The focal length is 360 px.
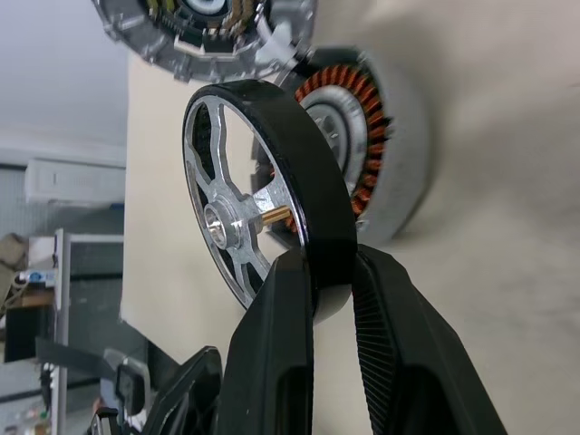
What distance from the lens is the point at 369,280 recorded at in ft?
0.249

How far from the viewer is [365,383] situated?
78mm

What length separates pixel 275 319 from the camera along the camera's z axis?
65mm

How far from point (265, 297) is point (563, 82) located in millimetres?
111

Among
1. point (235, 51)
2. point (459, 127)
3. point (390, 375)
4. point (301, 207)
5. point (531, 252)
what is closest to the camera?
point (390, 375)

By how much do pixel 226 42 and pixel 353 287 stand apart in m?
0.132

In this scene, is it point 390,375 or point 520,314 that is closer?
point 390,375

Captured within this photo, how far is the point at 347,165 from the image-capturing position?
0.146 meters

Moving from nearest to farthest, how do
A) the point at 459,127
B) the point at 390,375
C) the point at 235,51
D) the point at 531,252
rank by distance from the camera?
the point at 390,375 → the point at 531,252 → the point at 459,127 → the point at 235,51

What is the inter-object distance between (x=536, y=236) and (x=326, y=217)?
7.3 centimetres

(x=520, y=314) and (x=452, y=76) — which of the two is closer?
(x=520, y=314)

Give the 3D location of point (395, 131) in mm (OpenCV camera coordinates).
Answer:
(38, -30, 124)

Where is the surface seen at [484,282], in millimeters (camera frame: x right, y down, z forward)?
(69, 22, 123)

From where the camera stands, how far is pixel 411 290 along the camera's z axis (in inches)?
2.81

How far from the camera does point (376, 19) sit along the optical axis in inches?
6.56

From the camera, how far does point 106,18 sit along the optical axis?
14.9cm

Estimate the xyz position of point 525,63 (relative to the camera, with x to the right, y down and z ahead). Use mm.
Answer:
(78, -51, 116)

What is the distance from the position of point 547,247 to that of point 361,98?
8.3 cm

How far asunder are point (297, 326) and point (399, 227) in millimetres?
101

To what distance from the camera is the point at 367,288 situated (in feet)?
0.251

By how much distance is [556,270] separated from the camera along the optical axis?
0.106 m

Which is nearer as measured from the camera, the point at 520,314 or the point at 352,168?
the point at 520,314

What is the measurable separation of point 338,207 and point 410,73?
95mm
